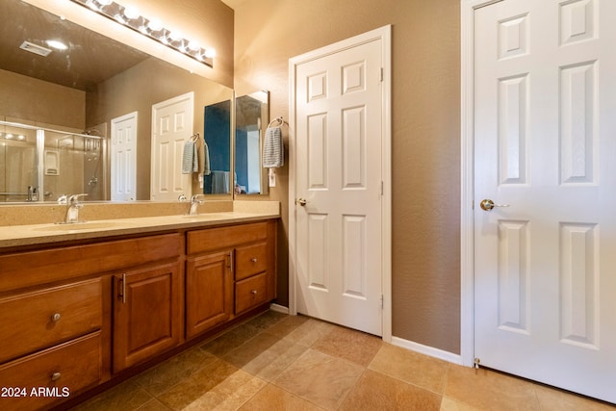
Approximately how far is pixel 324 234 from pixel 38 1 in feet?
7.00

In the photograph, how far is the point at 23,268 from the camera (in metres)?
0.99

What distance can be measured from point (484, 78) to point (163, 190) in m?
2.17

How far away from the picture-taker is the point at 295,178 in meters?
2.14

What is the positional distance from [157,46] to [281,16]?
997mm

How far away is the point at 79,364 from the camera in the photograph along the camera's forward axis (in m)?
1.13

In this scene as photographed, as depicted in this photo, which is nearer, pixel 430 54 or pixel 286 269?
pixel 430 54

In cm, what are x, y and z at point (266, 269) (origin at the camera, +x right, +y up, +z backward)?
(-34, -52, -215)

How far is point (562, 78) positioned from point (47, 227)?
2.63m

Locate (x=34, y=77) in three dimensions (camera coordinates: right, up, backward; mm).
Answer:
(-1463, 684, -1438)

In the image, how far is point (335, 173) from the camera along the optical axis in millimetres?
1957

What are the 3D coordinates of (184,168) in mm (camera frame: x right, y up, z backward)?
(-976, 289, -2123)

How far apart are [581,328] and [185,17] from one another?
3216 millimetres

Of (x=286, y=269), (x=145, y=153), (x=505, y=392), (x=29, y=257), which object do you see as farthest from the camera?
(x=286, y=269)

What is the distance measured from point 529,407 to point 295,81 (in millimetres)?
2384

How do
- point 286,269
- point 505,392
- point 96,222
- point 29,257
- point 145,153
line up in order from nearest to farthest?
1. point 29,257
2. point 505,392
3. point 96,222
4. point 145,153
5. point 286,269

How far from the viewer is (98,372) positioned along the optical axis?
1.19 meters

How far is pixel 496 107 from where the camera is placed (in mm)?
1436

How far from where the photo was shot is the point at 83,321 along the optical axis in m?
1.14

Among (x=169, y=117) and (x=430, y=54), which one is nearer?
(x=430, y=54)

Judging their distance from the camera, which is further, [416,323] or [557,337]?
[416,323]

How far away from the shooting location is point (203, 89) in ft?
7.36

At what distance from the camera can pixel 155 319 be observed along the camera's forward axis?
141cm
